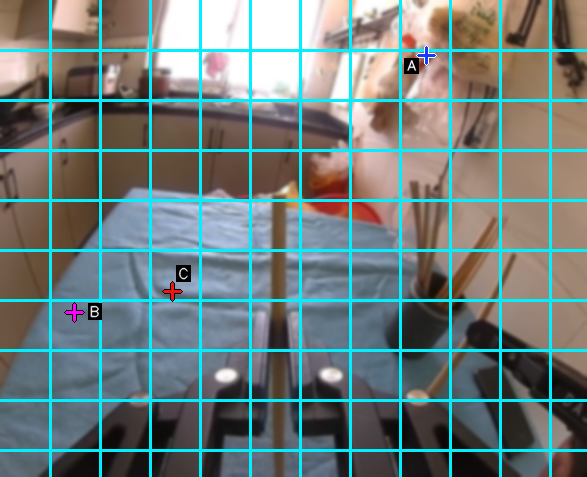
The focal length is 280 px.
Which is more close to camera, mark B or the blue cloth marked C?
mark B
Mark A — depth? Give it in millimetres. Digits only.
631
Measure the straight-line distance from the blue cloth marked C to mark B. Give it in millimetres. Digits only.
136
